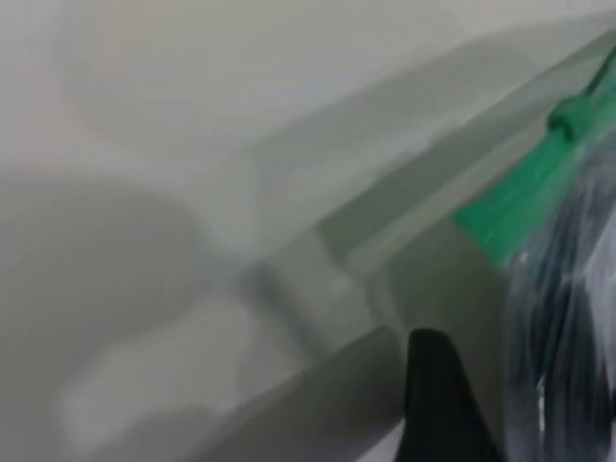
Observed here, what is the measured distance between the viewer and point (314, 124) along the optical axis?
0.135 meters

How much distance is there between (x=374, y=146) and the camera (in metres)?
0.146

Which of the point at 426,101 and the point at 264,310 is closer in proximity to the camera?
the point at 264,310

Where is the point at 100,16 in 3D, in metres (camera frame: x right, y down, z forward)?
(-0.039, -0.040, 0.108)

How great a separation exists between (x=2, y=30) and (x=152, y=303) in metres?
0.051

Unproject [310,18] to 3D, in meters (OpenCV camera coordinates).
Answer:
(-0.001, -0.050, 0.135)

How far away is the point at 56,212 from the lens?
0.098m

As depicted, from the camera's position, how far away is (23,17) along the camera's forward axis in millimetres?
100

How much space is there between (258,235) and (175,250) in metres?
0.020

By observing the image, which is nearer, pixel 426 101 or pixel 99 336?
pixel 99 336

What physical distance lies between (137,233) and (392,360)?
0.069 m

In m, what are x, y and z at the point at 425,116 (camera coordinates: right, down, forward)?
(0.030, -0.032, 0.157)

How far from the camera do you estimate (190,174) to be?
0.113 m

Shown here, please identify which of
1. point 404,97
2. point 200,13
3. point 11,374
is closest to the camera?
point 11,374

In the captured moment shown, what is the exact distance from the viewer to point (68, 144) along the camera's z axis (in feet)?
0.329

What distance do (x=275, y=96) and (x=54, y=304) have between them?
62 mm

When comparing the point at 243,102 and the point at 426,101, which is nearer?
the point at 243,102

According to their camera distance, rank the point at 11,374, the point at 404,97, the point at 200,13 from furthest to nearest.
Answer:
the point at 404,97 → the point at 200,13 → the point at 11,374

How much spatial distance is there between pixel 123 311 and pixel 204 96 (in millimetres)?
44

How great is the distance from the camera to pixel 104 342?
10.3 cm

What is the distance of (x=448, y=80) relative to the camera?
0.163 metres

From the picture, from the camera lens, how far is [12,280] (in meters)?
0.093

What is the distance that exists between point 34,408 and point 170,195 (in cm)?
4.2
